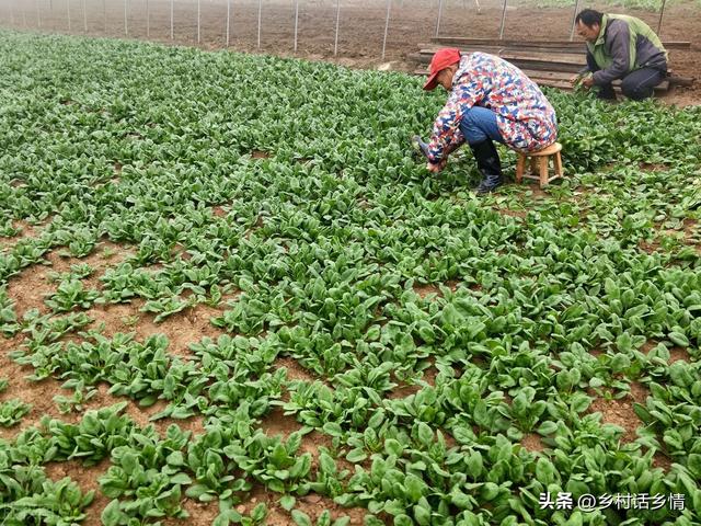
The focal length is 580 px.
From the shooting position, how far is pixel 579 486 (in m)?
3.07

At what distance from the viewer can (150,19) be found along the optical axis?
31.5m

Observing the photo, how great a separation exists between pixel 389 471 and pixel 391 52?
14.6 m

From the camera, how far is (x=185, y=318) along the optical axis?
193 inches

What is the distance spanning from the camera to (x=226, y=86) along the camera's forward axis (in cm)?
1209

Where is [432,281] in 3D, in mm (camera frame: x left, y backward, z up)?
(-723, -5160, -160)

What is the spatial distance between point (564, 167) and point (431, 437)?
17.0ft

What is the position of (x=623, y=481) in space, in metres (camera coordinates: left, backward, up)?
(-1.44, -3.06, -1.15)

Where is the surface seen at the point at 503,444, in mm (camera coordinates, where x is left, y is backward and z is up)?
(-876, -3342, -1040)

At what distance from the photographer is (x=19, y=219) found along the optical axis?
6820mm

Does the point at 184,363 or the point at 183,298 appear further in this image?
the point at 183,298

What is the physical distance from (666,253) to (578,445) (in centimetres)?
274

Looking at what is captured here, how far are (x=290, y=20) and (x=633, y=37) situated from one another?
19.3 m

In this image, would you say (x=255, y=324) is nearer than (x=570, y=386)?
No

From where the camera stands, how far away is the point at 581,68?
38.5 feet

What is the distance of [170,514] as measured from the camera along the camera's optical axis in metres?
3.16

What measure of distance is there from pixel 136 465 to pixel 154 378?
855 millimetres

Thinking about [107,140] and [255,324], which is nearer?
[255,324]

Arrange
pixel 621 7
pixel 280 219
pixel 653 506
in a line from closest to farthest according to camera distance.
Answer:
pixel 653 506 → pixel 280 219 → pixel 621 7

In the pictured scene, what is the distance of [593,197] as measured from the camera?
21.3 ft

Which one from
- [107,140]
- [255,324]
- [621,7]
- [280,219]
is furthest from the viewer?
[621,7]

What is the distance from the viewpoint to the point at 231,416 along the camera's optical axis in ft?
12.3

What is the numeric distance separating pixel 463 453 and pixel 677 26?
56.6 feet
